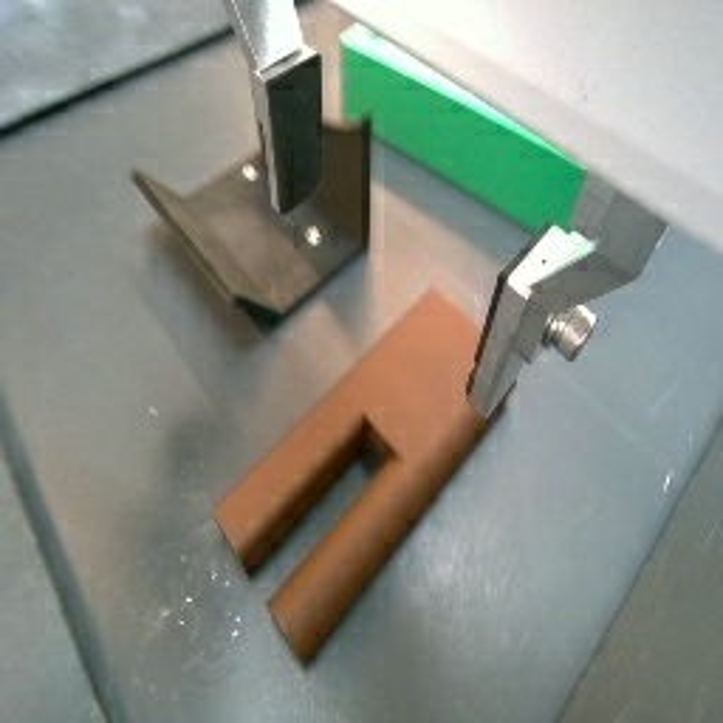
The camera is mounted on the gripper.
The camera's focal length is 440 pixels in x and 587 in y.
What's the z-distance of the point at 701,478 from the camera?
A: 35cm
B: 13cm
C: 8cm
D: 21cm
D
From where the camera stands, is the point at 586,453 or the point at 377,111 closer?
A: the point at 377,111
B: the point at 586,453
B
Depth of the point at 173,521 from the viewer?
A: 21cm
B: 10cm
A
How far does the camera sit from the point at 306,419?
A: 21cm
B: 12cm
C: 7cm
A
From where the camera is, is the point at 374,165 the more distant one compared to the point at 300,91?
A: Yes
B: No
A
